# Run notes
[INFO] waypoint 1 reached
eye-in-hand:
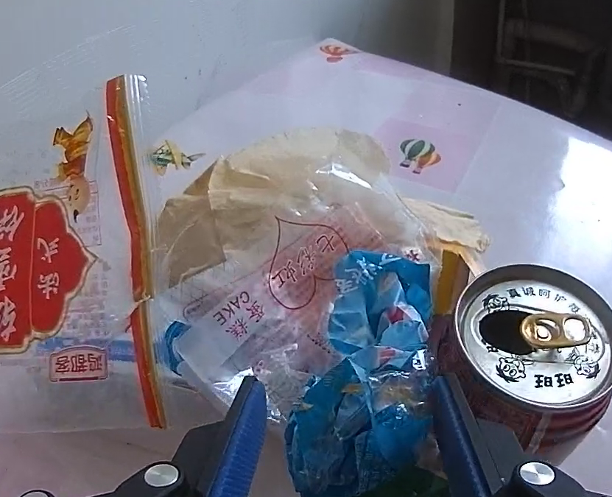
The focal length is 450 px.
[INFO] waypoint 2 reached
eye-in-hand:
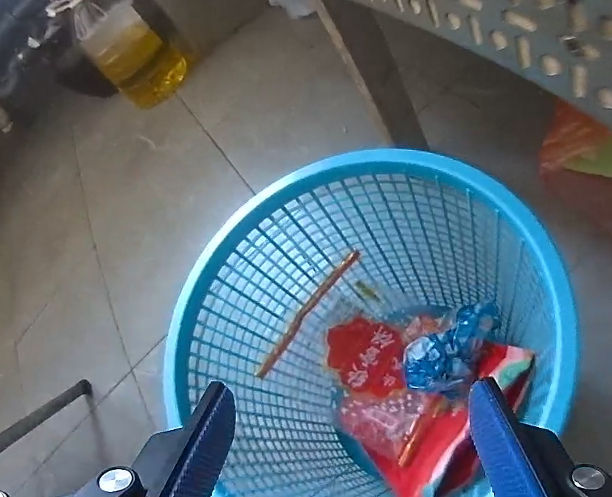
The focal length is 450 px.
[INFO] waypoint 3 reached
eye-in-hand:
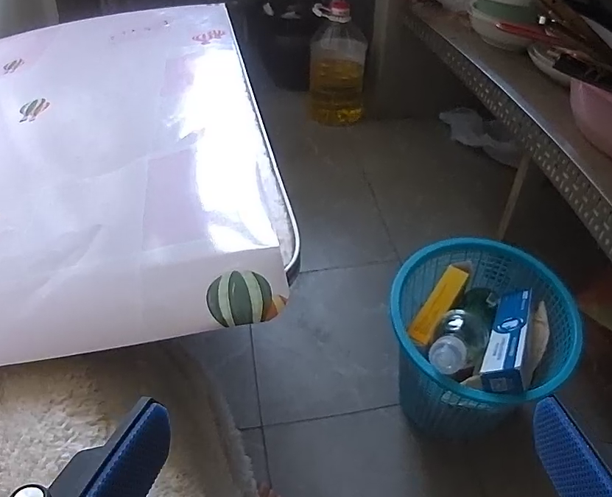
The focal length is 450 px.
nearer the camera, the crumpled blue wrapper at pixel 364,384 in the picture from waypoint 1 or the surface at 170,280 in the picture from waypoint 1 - The crumpled blue wrapper at pixel 364,384 in the picture from waypoint 1
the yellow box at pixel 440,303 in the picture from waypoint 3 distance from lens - 55.2 centimeters
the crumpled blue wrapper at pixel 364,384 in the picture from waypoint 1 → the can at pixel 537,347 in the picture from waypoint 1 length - 5.4 centimeters
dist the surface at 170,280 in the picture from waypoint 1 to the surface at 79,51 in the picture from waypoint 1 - 31.0 centimeters
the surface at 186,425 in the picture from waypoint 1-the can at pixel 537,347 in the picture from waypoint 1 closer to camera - The can at pixel 537,347 in the picture from waypoint 1
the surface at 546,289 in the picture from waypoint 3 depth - 55.0 centimeters
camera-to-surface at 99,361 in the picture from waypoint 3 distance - 21.8 centimeters
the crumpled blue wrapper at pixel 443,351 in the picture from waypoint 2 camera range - 33.3 centimeters
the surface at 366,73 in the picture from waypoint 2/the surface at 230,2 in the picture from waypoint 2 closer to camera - The surface at 366,73 in the picture from waypoint 2
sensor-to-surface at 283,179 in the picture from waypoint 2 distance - 33.3 centimeters
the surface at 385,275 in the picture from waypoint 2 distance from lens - 38.8 centimeters
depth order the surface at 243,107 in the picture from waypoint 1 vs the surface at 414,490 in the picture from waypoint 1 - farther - The surface at 243,107 in the picture from waypoint 1
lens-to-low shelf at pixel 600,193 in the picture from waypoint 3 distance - 44.7 centimeters
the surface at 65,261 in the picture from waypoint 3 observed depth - 22.2 centimeters
